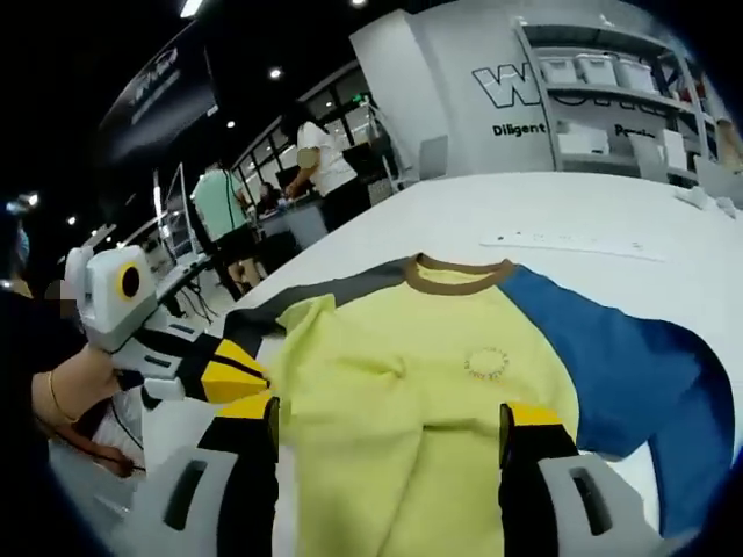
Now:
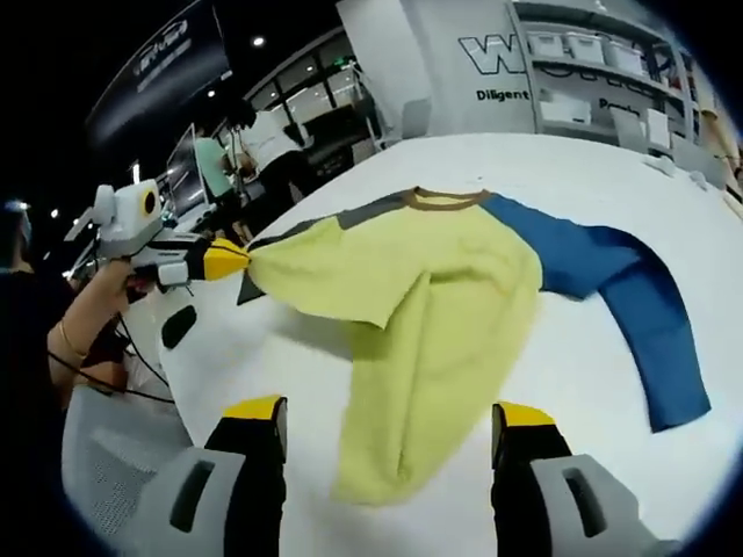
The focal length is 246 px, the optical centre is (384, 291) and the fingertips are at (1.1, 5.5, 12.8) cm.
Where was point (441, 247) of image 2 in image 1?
[444, 363]
